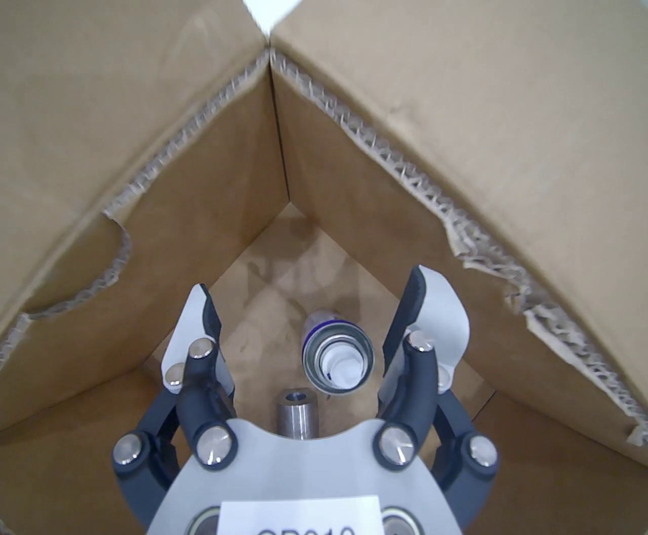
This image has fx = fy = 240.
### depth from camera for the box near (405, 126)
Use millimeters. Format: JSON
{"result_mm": 90}

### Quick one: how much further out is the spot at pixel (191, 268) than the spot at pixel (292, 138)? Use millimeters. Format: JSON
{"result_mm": 38}

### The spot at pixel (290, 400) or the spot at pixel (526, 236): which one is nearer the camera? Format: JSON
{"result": "spot at pixel (526, 236)"}

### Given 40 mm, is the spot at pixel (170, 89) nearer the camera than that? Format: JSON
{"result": false}

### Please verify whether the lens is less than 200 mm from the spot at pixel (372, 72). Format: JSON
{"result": true}

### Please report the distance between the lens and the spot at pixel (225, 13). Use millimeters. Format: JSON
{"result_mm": 82}

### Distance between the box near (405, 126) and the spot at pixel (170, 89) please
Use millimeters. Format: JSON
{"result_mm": 87}

